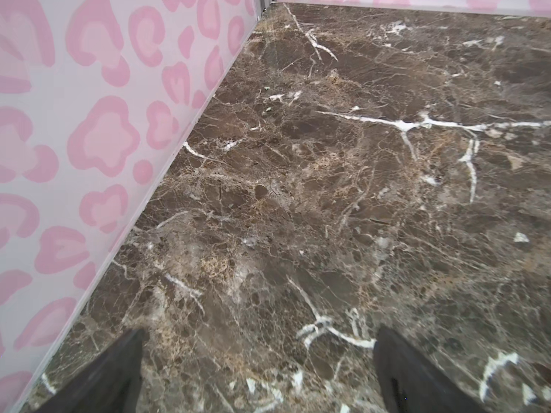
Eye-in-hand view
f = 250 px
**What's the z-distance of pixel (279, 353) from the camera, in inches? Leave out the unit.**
8.7

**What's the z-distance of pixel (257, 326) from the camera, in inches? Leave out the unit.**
9.1

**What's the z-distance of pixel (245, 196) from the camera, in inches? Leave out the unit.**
11.2

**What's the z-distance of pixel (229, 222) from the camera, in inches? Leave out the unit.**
10.9

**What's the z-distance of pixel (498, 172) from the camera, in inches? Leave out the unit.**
10.2

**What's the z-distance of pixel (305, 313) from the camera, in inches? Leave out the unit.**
9.0

